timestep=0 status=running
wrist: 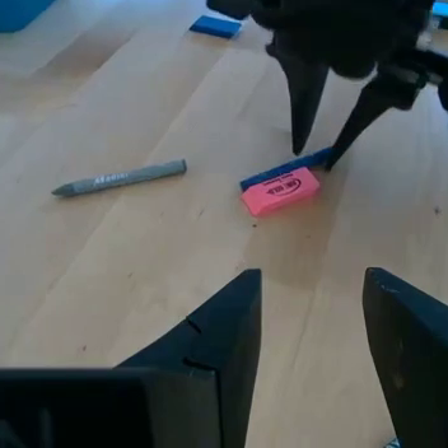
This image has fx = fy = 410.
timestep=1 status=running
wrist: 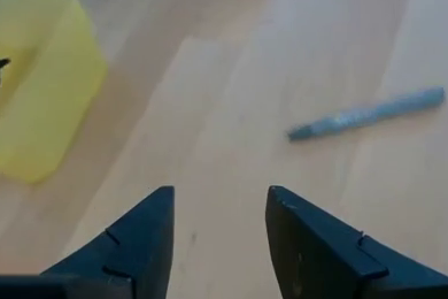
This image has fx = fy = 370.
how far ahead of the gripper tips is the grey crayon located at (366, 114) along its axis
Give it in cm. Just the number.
11.6
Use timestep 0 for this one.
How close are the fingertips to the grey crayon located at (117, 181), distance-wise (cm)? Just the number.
21.4
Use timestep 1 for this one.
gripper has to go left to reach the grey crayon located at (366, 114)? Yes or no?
no
